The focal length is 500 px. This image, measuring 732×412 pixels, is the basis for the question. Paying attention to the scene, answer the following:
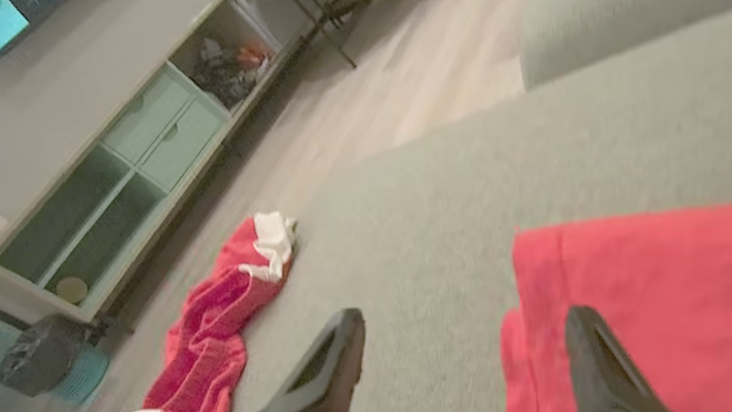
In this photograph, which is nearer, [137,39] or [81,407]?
[81,407]

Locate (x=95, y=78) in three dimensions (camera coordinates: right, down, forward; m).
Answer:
(-1.097, -0.518, 2.307)

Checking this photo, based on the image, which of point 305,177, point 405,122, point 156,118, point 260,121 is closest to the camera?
point 405,122

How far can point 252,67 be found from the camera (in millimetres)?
2490

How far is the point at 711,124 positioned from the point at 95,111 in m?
2.44

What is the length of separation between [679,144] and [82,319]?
6.865 ft

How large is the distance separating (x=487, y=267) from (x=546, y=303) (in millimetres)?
113

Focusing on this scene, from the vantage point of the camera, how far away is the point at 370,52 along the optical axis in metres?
2.16

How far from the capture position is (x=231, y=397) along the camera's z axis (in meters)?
0.39

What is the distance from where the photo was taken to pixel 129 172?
210.6cm

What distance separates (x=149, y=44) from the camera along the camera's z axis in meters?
2.47

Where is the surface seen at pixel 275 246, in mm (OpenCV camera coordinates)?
(-79, 37, 473)

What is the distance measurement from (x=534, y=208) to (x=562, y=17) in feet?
1.07

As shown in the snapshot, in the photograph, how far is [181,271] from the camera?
1985 millimetres

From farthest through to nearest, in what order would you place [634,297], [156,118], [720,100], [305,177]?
[156,118] > [305,177] > [720,100] > [634,297]

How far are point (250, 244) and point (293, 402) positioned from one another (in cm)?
40.4

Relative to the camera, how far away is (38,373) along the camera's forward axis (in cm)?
179.7

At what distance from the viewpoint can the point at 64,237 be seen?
6.833ft

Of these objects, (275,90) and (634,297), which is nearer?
(634,297)

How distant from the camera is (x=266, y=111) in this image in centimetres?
269.4

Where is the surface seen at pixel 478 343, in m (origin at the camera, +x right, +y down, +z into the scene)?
(0.056, 0.068, 0.242)

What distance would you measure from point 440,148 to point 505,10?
1.26 meters
